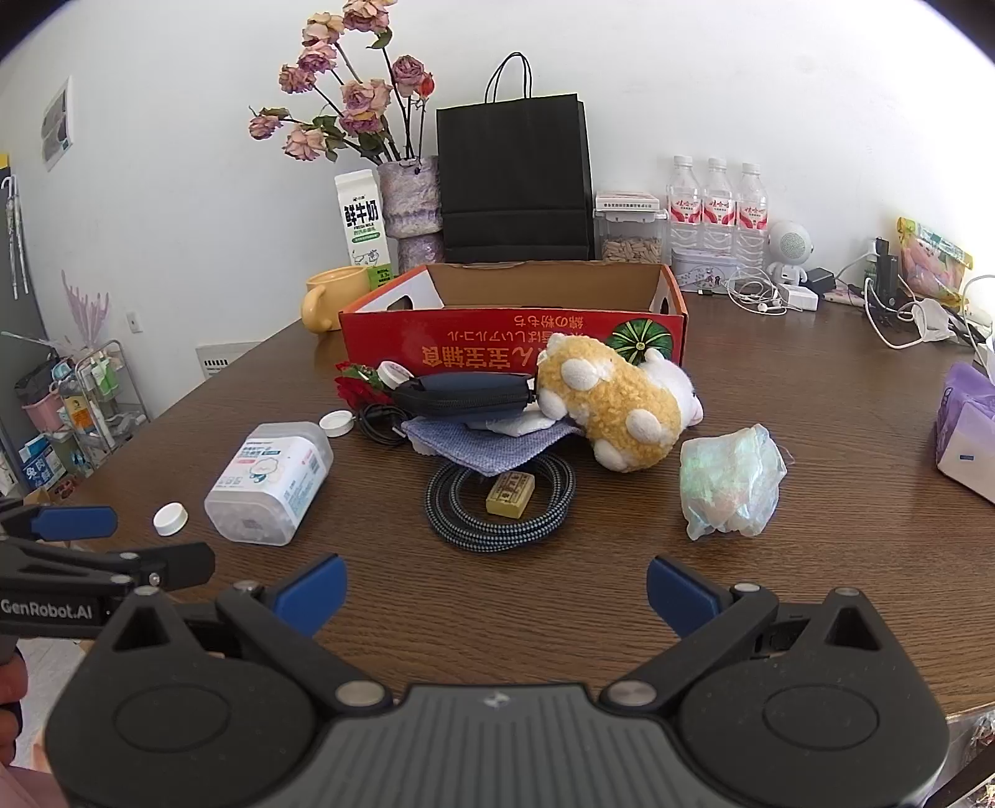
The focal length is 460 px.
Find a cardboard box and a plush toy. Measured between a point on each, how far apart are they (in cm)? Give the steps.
Cardboard box: at (436, 318), depth ≈ 40.5 cm
Plush toy: at (630, 411), depth ≈ 27.0 cm
Gap in the image plane ≈ 16.5 cm
Depth gap = 40.5 − 27.0 = 13.5 cm
Total distance = √(gap in the image plane² + depth gap²) = √(16.5² + 13.5²) = 21.3 cm
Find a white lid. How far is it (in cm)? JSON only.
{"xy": [171, 517], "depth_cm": 28.8}
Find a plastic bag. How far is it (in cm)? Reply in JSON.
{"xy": [731, 475], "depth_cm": 21.6}
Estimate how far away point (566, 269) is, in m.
0.57
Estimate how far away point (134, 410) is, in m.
1.53
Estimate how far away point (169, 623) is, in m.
0.06
